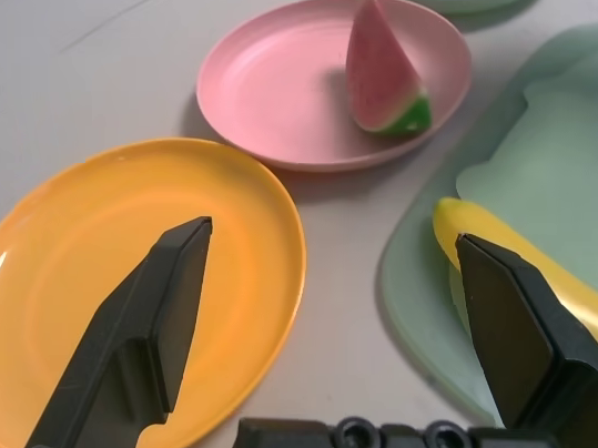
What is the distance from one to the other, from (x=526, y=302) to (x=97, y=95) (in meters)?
0.393

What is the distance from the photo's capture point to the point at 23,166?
1.153ft

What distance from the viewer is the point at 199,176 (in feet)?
0.971

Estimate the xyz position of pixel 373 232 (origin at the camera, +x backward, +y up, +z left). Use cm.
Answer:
(-25.7, -0.5, -4.3)

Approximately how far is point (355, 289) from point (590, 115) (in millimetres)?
186

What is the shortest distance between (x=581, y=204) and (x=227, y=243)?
20.3cm

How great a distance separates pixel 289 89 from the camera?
330 mm

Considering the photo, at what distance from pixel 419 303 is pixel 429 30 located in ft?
0.690

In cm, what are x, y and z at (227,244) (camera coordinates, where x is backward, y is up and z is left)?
(-26.9, -1.2, 4.3)

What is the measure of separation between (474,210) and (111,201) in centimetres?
23.0

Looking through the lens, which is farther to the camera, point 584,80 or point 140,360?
point 584,80

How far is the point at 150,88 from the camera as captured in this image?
0.373 meters

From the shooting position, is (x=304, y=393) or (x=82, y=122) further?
(x=82, y=122)

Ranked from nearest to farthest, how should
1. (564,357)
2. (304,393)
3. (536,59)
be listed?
(564,357) < (304,393) < (536,59)

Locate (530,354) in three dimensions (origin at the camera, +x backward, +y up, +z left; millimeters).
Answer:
(-85, -25, -45)

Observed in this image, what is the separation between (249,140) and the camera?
304mm

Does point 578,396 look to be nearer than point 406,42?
Yes

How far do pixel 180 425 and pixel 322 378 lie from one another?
71 mm

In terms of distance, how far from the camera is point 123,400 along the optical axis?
80 mm

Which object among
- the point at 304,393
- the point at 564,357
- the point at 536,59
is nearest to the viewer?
the point at 564,357

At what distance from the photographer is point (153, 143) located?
30.5 centimetres

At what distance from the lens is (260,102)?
32.8 cm

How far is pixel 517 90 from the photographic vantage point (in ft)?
0.959
